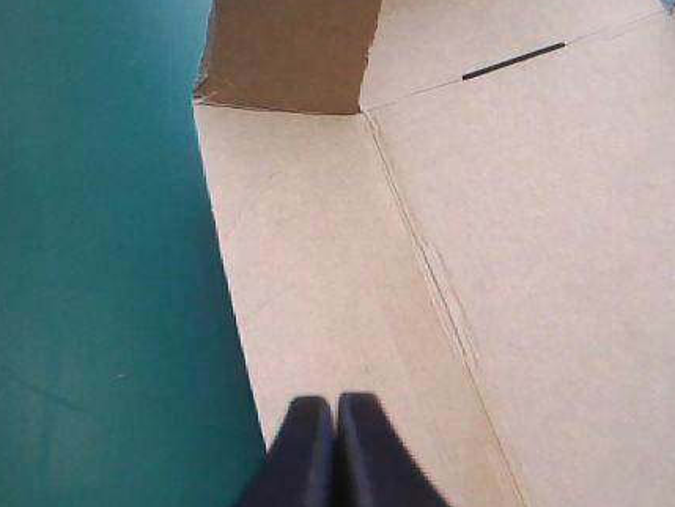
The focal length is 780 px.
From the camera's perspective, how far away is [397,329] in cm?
34.0

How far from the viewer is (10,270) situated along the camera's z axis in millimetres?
396

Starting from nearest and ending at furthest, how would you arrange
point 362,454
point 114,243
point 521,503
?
point 362,454 → point 521,503 → point 114,243

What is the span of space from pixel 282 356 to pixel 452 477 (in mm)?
87

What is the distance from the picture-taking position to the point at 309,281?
355mm

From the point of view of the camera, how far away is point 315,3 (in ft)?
1.27

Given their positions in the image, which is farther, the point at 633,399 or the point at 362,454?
the point at 633,399

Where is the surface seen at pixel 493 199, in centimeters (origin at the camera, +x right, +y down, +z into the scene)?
(7.5, -2.6, 37.3)

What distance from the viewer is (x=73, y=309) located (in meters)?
0.38

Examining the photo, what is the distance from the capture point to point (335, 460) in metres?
0.10

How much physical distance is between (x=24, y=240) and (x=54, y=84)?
0.11 metres

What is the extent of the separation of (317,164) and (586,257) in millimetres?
137

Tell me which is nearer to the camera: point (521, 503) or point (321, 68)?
point (521, 503)

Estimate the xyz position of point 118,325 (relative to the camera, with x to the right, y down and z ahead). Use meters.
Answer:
(-0.105, 0.035, 0.374)

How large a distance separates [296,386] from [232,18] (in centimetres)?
18.4

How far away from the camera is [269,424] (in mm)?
318

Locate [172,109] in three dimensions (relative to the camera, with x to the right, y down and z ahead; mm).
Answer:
(-95, -83, 448)

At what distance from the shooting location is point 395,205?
37.6cm

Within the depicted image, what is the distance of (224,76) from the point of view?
401 mm

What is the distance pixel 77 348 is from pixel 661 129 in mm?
302

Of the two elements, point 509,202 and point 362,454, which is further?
point 509,202

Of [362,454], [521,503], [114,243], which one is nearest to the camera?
[362,454]

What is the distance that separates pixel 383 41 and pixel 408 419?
22.2 centimetres
